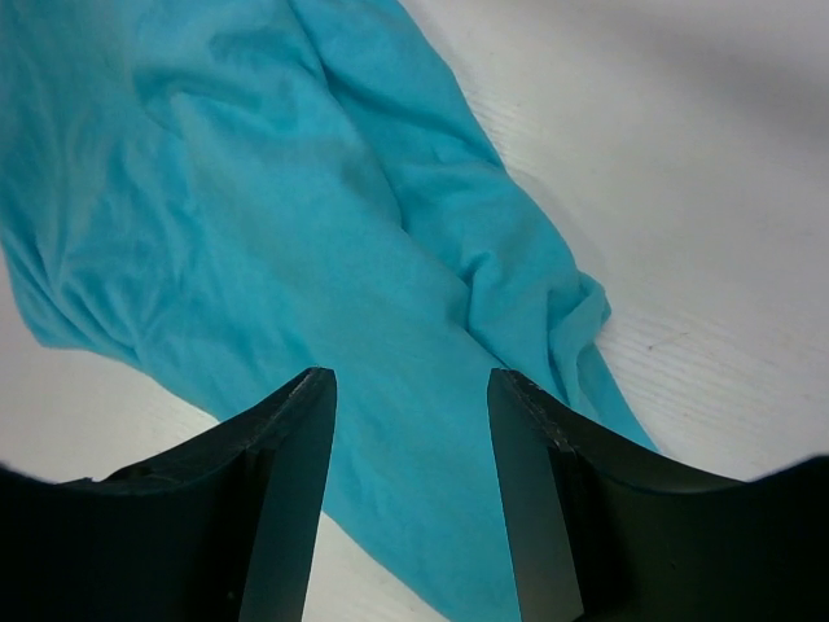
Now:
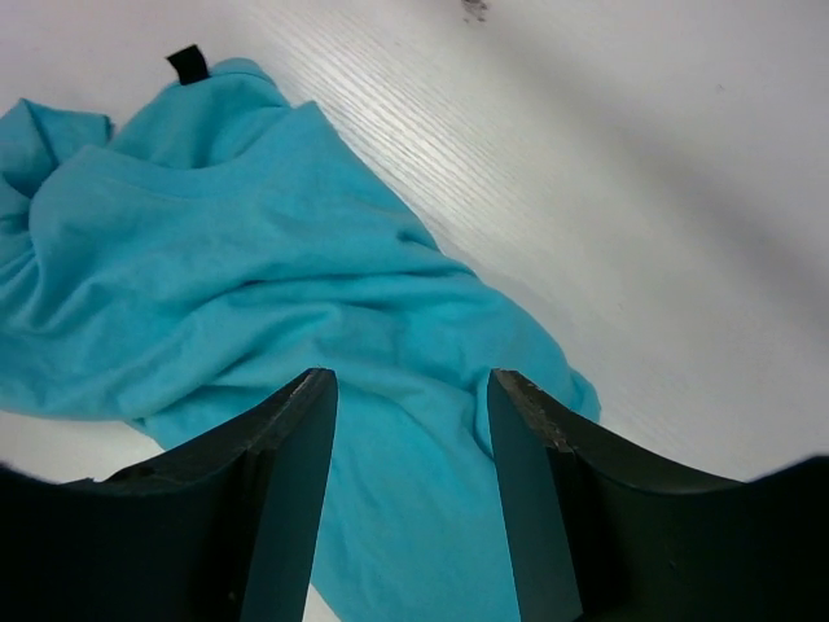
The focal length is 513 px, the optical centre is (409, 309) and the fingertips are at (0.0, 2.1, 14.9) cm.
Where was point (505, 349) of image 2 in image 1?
[506, 237]
